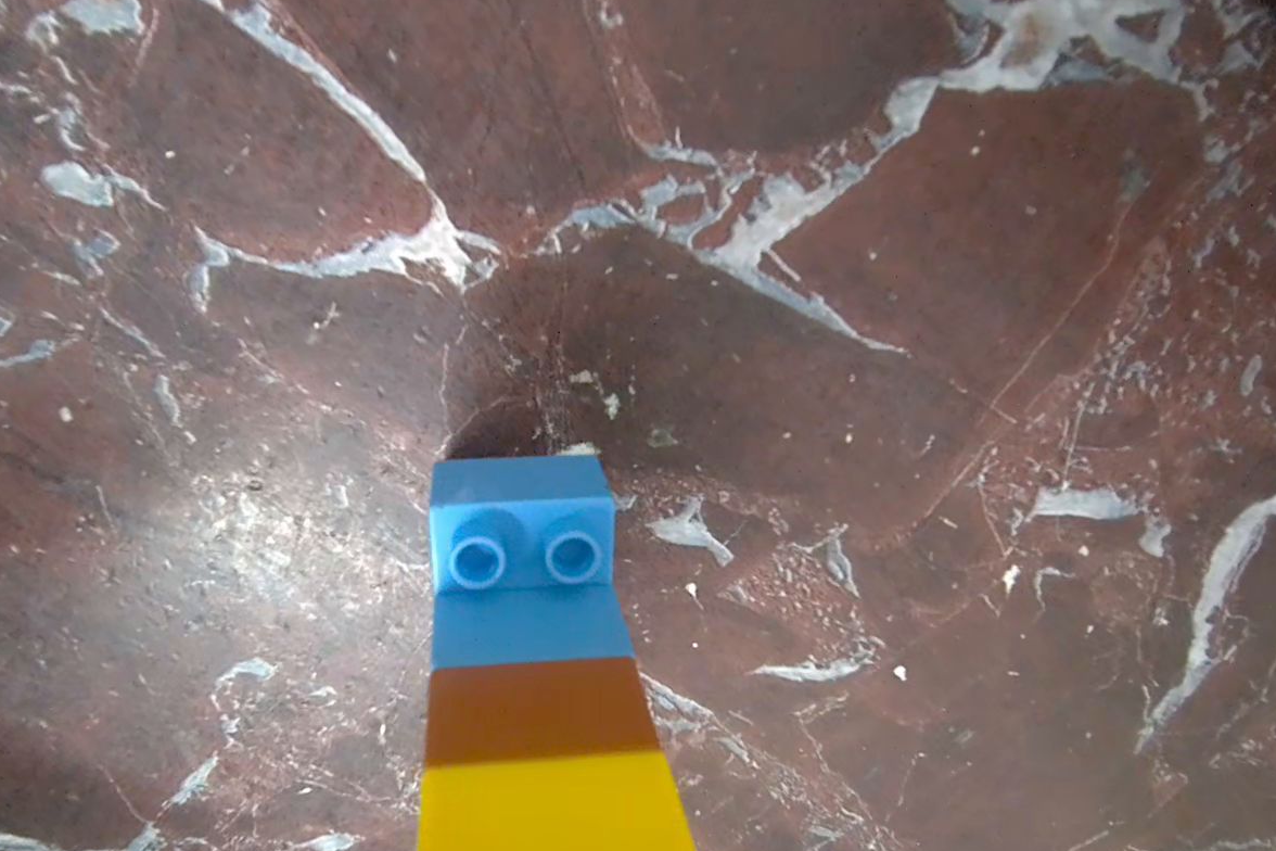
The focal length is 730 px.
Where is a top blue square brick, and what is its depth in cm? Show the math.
Location: (521, 513)
Edge pixels: (430, 527), (613, 519)
Size in pixels = sqrt((613 - 430)^2 + (527 - 519)^2) = 183 px
Real size: about 3.1 cm
Depth = focal length * real size / size in pixels = 730 * 3.1 / 183 = 12.4 cm
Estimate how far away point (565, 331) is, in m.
0.17
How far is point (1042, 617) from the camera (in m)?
0.22
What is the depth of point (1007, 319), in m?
0.18
